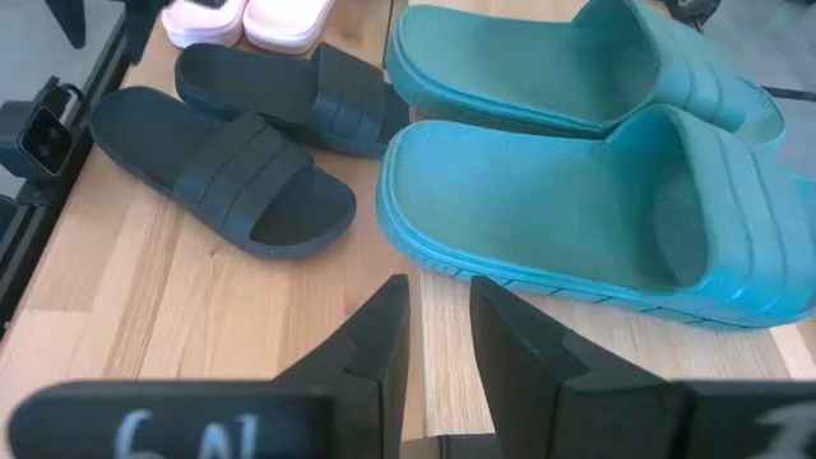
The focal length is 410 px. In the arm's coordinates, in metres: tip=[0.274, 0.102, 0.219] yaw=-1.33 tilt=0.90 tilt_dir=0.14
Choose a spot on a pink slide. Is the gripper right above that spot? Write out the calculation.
Pink slide: at (284, 23)
Going straight down, the gripper lands at: (380, 412)
Error right in the picture ≈ -0.122 m
Error up in the picture ≈ 0.386 m
Picture right, in the arm's axes = (cos(yaw), sin(yaw)) = (cos(-1.33), sin(-1.33)) = (0.238, -0.971)
Picture up, in the arm's axes = (-sin(yaw), cos(yaw)) = (0.971, 0.238)
Move = error right × picture right + error up × picture up = -0.122 × (0.238, -0.971) + 0.386 × (0.971, 0.238) = (0.346, 0.210) m
Target = tip + move = (0.274, 0.102) + (0.346, 0.210) = (0.620, 0.312) m
Length of the move = √(0.346² + 0.210²) = 0.405 m
Lined up (within 0.02 m)? 0.405 ≥ 0.02, so no
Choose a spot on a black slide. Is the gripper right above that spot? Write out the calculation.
Black slide: at (227, 167)
Going straight down, the gripper lands at: (380, 412)
Error right in the picture ≈ -0.129 m
Error up in the picture ≈ 0.162 m
Picture right, in the arm's axes = (cos(yaw), sin(yaw)) = (cos(-1.33), sin(-1.33)) = (0.238, -0.971)
Picture up, in the arm's axes = (-sin(yaw), cos(yaw)) = (0.971, 0.238)
Move = error right × picture right + error up × picture up = -0.129 × (0.238, -0.971) + 0.162 × (0.971, 0.238) = (0.127, 0.164) m
Target = tip + move = (0.274, 0.102) + (0.127, 0.164) = (0.401, 0.266) m
Length of the move = √(0.127² + 0.164²) = 0.207 m
Lined up (within 0.02 m)? 0.207 ≥ 0.02, so no
